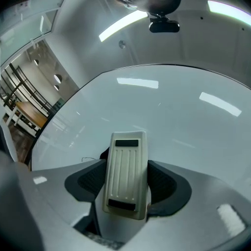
What's the camera's distance to the eraser at 125,171? Report lengths in metres. No need to be exact.
Approx. 0.07m
Tell me the distance from the viewpoint to the spot at 174,83. Report lengths in metres. No need to be exact.
Approx. 0.20m
The spot at 78,64 — depth? Report lengths in metres. No need to be exact.
Approx. 1.72m
depth from camera for the spot at 111,84
Report lengths in metres. No need to be exact.
Approx. 0.32m
The spot at 175,123 closer than 0.073m to the lens? Return a boolean.
False
how about the spot at 169,68, is it farther than 0.2m from the camera
Return a boolean.
True
